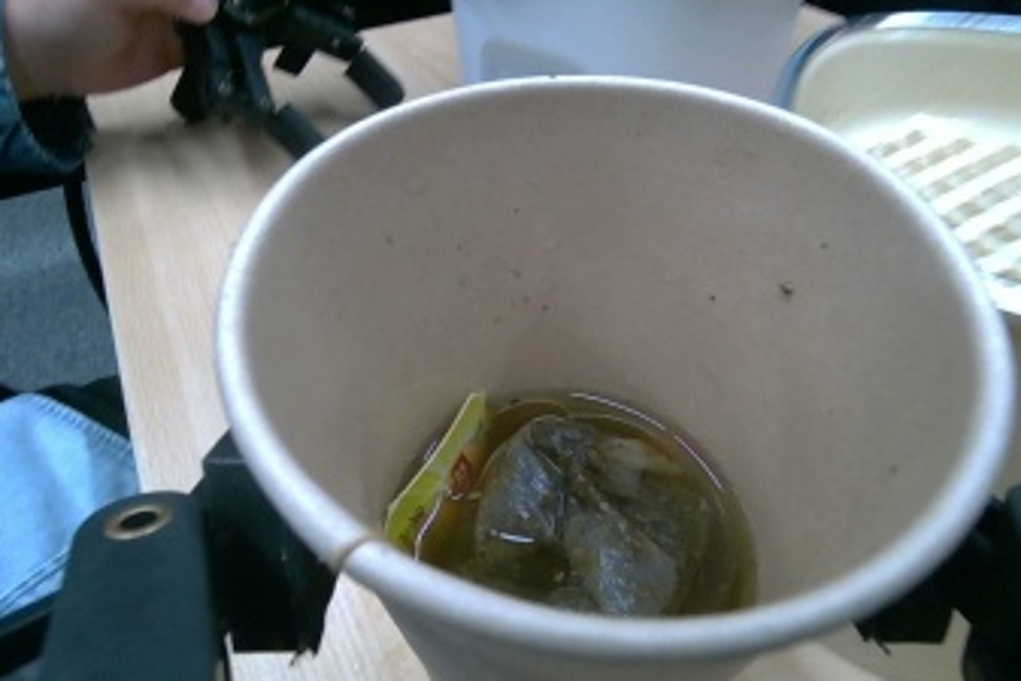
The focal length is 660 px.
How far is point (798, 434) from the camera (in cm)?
9.9
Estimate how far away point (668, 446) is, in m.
0.14
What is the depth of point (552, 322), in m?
0.14
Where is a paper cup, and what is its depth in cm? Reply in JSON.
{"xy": [625, 343], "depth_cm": 13.9}
